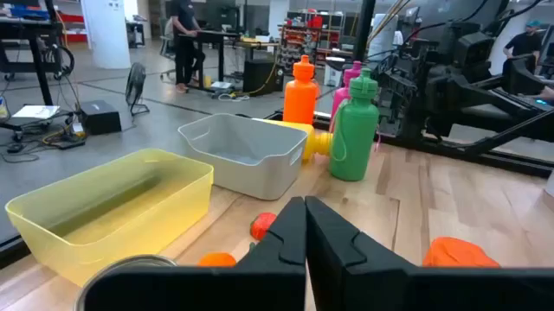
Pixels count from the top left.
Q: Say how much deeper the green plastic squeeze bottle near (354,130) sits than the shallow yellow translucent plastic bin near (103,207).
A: 11.1 centimetres
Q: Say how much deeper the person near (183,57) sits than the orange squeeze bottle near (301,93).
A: 350.7 centimetres
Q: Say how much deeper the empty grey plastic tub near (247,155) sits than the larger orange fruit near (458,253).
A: 29.4 centimetres
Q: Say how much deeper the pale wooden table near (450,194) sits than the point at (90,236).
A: 17.4 centimetres
